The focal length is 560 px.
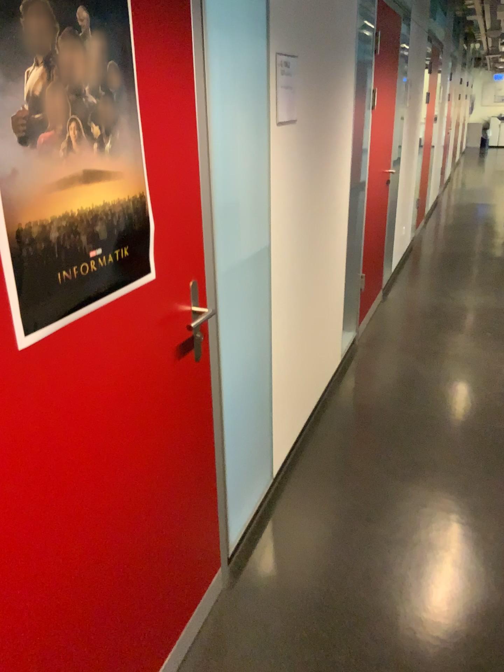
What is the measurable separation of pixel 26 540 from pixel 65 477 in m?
0.13

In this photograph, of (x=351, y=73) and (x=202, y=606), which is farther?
(x=351, y=73)

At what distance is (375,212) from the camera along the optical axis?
4.26m

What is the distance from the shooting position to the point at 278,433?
8.00 ft

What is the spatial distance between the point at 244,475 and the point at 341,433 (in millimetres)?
903

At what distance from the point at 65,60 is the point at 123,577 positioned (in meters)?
1.11

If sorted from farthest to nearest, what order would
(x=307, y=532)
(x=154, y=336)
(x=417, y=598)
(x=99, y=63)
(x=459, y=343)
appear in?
(x=459, y=343)
(x=307, y=532)
(x=417, y=598)
(x=154, y=336)
(x=99, y=63)

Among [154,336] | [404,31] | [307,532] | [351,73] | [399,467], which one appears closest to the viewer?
[154,336]

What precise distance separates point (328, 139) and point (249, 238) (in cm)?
99

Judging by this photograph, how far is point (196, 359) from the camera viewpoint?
1.59m

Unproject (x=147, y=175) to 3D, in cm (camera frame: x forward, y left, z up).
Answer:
(119, 22, 32)

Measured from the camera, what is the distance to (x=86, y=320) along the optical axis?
108 centimetres

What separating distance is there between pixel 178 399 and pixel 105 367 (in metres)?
0.38

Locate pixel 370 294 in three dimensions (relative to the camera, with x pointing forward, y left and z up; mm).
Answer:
(4441, -946, 275)

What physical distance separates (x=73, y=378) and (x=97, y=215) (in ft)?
1.02

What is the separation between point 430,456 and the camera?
264 cm

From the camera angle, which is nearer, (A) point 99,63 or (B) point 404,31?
(A) point 99,63

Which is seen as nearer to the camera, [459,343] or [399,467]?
[399,467]

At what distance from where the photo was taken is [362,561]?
2039 millimetres

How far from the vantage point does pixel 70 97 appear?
94 cm

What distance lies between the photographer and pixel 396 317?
439 cm

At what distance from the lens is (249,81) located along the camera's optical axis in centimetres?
173

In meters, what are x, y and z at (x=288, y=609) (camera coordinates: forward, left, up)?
(1.86, -0.13, -0.93)
